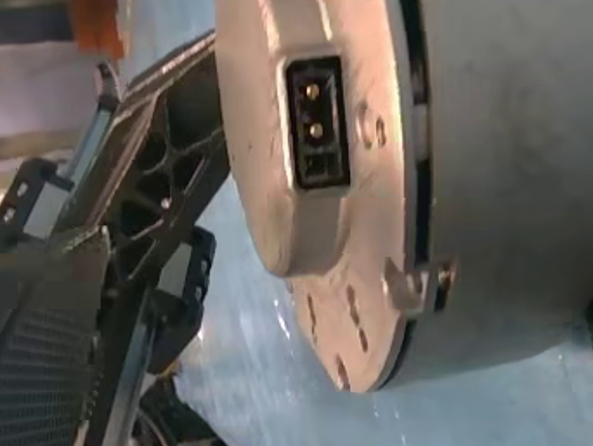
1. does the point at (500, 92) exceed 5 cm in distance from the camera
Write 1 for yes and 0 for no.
1
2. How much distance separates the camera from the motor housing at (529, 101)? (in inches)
2.8 in or so.
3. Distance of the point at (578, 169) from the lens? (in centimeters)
The camera is 7.6 cm from the point at (578, 169).
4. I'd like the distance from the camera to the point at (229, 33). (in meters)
I'd estimate 0.100 m.
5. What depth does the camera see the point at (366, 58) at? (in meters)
Roughly 0.074 m from the viewpoint.
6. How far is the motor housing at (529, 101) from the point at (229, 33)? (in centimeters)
Estimated: 4.7 cm.
